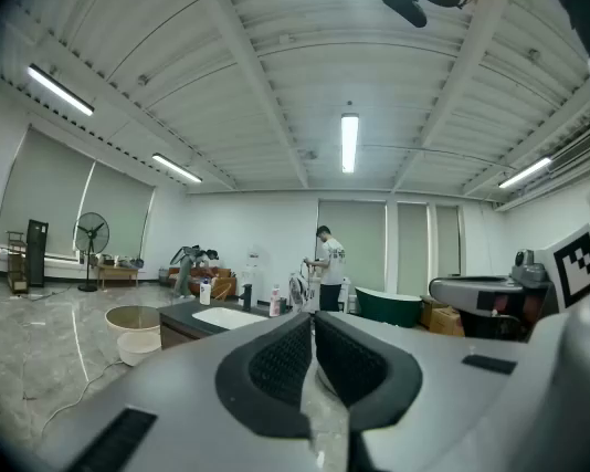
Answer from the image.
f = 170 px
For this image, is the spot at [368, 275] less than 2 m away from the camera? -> no
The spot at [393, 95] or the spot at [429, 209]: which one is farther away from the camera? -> the spot at [429, 209]
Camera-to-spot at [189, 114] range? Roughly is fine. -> 1.7 m
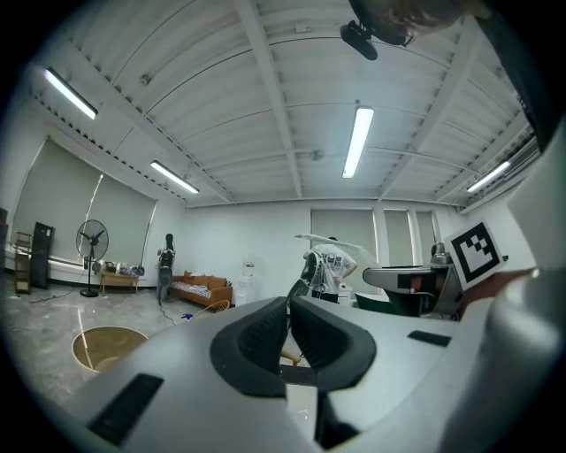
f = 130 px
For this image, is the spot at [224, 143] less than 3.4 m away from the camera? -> yes
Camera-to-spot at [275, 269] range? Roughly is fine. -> 2.9 m
